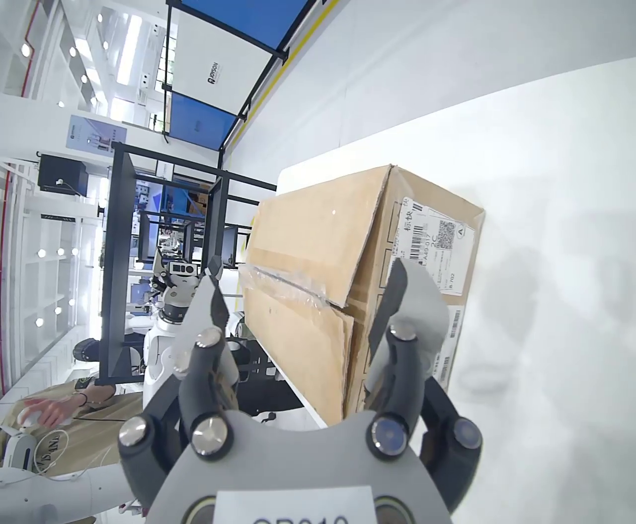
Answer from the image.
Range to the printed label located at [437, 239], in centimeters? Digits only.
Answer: 23.4
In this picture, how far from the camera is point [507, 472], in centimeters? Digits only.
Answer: 22.1
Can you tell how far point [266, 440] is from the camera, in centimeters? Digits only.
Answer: 5.5
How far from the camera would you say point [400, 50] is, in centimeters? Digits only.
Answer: 118.1
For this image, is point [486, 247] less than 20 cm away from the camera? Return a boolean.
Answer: False
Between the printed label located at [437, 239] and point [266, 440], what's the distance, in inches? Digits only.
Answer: 9.2
